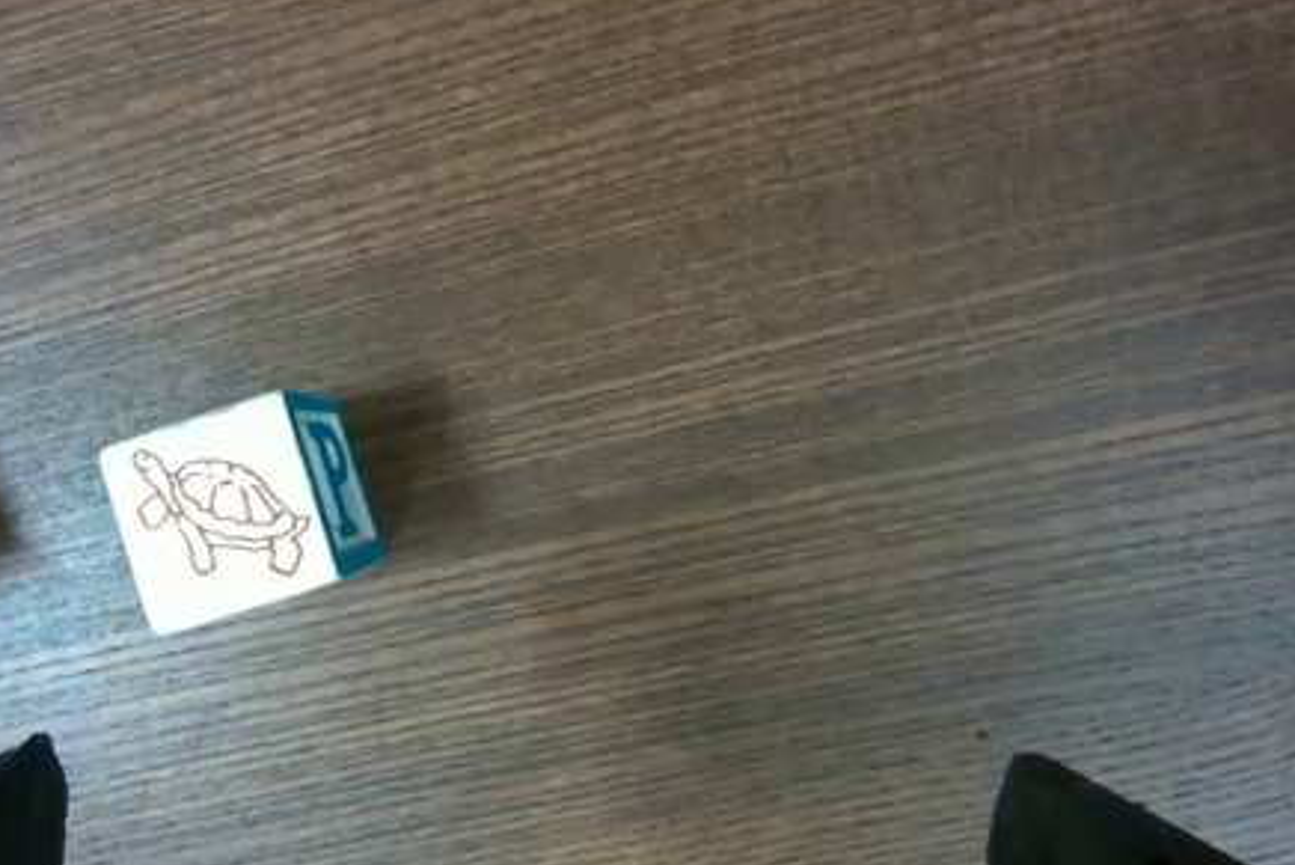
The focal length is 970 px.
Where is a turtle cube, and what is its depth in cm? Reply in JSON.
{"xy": [236, 488], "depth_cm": 14.2}
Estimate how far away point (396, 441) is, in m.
0.171
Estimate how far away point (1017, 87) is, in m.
0.161
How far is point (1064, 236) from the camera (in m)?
0.160
